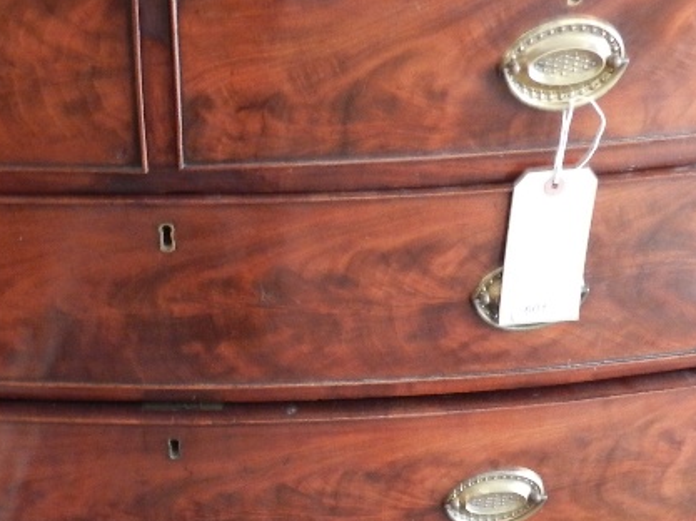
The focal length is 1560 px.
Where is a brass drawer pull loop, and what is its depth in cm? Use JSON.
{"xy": [564, 64], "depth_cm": 113.1}
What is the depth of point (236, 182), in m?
1.174
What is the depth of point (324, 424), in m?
1.294
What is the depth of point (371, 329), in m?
1.251
